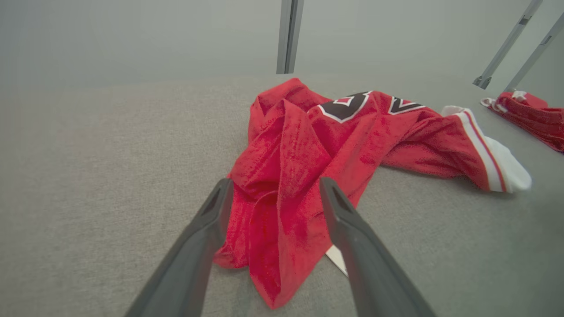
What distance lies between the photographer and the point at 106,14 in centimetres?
49.3

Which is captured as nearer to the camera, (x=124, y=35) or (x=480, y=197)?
(x=480, y=197)

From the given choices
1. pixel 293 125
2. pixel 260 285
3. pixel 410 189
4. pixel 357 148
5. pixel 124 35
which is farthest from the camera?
pixel 124 35

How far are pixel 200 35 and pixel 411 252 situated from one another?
2.247ft

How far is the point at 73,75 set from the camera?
55.5 cm

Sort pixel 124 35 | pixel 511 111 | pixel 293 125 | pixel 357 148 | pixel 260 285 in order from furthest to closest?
1. pixel 124 35
2. pixel 511 111
3. pixel 357 148
4. pixel 293 125
5. pixel 260 285

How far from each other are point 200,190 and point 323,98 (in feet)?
0.63

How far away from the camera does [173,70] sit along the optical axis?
627 mm

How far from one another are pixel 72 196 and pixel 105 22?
0.55m

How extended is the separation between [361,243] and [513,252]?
247 millimetres

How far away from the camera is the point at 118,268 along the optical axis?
15.5 cm

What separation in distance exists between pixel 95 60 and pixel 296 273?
73.7cm

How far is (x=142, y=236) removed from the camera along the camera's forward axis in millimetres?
172

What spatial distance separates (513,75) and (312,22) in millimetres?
996

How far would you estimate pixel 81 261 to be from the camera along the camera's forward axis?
15.5 centimetres

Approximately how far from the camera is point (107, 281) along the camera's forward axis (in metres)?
0.15

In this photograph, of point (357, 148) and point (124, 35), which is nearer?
point (357, 148)

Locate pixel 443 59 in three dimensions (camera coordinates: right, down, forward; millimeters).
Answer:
(695, -471, 887)

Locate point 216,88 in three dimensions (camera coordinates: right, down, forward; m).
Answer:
(-0.108, -0.136, 0.361)

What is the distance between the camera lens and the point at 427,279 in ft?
0.57

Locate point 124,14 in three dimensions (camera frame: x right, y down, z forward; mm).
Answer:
(-381, -380, 504)

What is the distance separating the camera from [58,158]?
0.22 meters

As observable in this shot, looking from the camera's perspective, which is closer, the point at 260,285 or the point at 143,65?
the point at 260,285
